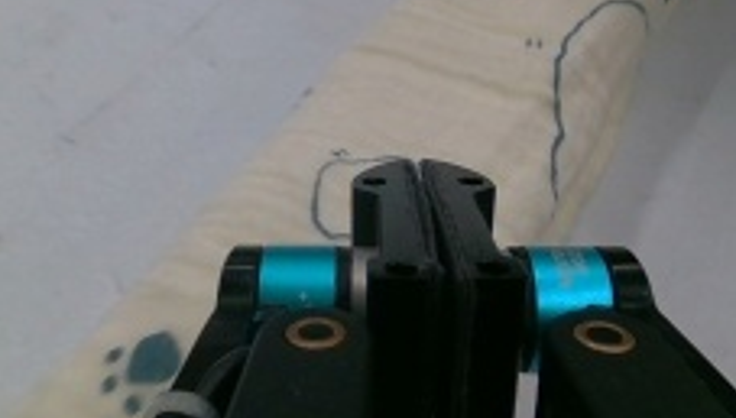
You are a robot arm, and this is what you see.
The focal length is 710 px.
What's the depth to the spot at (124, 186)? 17.9 cm.
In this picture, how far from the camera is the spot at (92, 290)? 16.2 cm.
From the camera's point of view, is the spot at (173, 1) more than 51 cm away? No.
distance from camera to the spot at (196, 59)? 20.6 cm.
